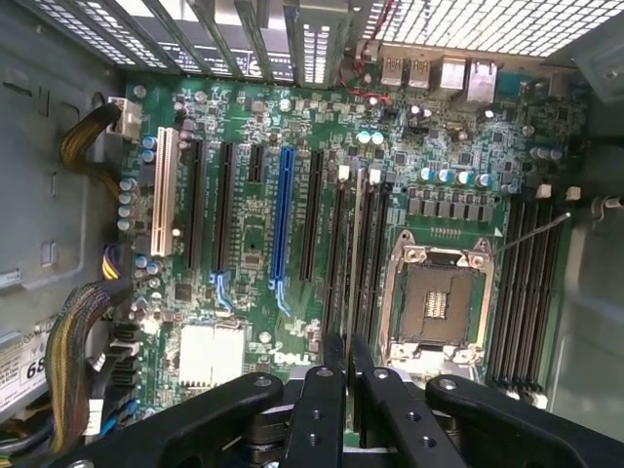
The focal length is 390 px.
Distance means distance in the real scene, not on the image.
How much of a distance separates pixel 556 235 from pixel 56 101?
1.072 feet

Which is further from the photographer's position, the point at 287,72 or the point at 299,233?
the point at 299,233

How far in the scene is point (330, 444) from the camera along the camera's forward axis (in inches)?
2.95

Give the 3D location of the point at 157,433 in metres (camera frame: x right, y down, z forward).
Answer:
(-0.032, 0.040, 0.078)

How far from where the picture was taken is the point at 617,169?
23.7 cm

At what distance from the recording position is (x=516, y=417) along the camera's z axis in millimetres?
85

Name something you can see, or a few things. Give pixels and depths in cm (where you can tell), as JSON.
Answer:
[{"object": "CPU socket", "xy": [436, 303], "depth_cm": 27.6}, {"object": "ram", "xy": [355, 245]}]

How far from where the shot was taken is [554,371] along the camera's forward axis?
0.280m

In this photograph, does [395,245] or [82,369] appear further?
[395,245]

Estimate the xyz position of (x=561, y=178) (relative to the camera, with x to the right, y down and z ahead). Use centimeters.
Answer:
(17.7, -4.2, 26.9)

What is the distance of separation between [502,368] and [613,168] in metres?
0.154

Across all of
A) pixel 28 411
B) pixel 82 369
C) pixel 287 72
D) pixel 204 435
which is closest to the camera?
pixel 204 435

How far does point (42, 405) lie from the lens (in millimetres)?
266

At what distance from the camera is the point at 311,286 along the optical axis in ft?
0.901

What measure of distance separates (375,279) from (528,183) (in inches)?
4.94

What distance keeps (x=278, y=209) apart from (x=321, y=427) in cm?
19.1

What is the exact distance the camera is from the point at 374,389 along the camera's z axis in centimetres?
10.1

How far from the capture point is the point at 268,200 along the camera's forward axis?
10.58 inches
